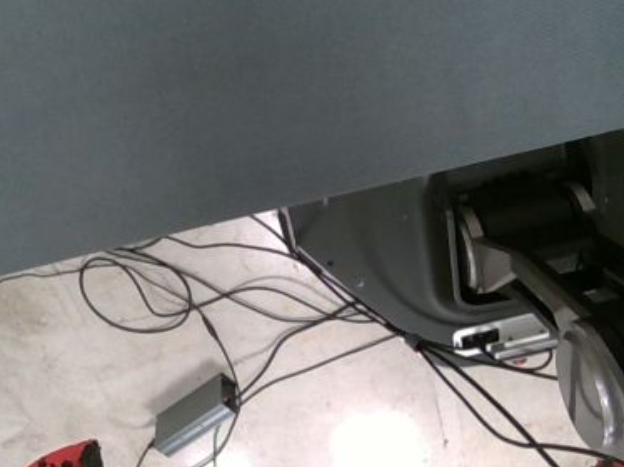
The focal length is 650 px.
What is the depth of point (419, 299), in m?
1.030
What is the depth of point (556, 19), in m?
0.204
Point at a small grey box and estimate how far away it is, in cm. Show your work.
Pixel: (211, 404)
Edges: (154, 442), (235, 388)
Span in the image = sqrt((235 - 154)^2 + (442 - 388)^2) = 97 px
Real span ≈ 24.4 cm
Distance = focal length * real span / span in the image = 650 * 24.4 / 97 = 163.5 cm
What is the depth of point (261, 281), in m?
1.415
